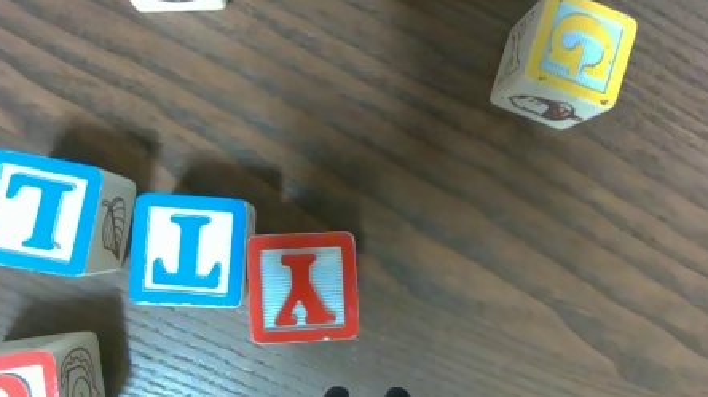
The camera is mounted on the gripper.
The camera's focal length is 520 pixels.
Operator: Rotate the picture 90 degrees clockwise: which edge, top or bottom, is the red-framed block at (x=16, y=377) now closer to?
Robot: Top
Operator: If the red-framed block at (x=16, y=377) had been mistakenly moved to exactly where the red-framed cube at (x=303, y=279) is, which way would it need to go back in the image, left or right?
Robot: Left
Operator: If I exchange the positions of the yellow cube at (x=573, y=35) and the red-framed cube at (x=303, y=279), which way does the yellow cube at (x=573, y=35) travel in this photo, left or right?
Robot: Left
Operator: If pixels are streamed from the bottom row upward, does the yellow cube at (x=573, y=35) arrive before the red-framed cube at (x=303, y=279)?
Robot: No
Operator: Scanning this photo from bottom to top, which of the red-framed cube at (x=303, y=279) or the yellow cube at (x=573, y=35) do you reach last?
Robot: The yellow cube
Operator: Which image half, right or left, should the arm drop a lid in so it shares a side with the yellow cube at (x=573, y=35)?
Robot: Right
